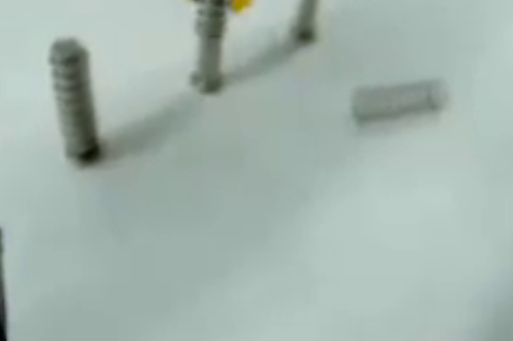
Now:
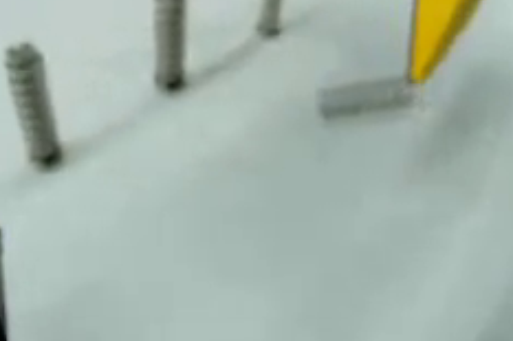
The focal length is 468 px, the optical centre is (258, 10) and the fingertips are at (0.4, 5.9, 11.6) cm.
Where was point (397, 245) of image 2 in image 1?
[426, 248]
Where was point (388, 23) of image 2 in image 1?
[419, 30]
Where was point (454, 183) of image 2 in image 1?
[481, 190]
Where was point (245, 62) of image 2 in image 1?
[280, 66]
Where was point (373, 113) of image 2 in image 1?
[405, 118]
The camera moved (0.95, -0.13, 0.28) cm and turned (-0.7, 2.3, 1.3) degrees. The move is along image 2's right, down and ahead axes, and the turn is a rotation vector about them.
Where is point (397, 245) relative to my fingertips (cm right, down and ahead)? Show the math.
In image 1: (426, 248)
Lens distortion: too large to triangulate
Depth ≈ 16.4 cm
Right of the camera ≈ 5.5 cm
Down from the camera ≈ 9.3 cm
Offset = (right, down, depth) - fingertips = (5.5, 9.3, 16.4) - (0.4, 5.9, 11.6) = (5.1, 3.4, 4.8) cm
Is that point where the fingertips would close? no
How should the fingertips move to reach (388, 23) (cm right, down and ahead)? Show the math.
In image 1: (419, 30)
Lens distortion: too large to triangulate
Depth ≈ 31.7 cm
Right of the camera ≈ 9.0 cm
Down from the camera ≈ 0.8 cm
Offset = (right, down, depth) - fingertips = (9.0, 0.8, 31.7) - (0.4, 5.9, 11.6) = (8.6, -5.1, 20.1) cm
Is that point where the fingertips would close? no
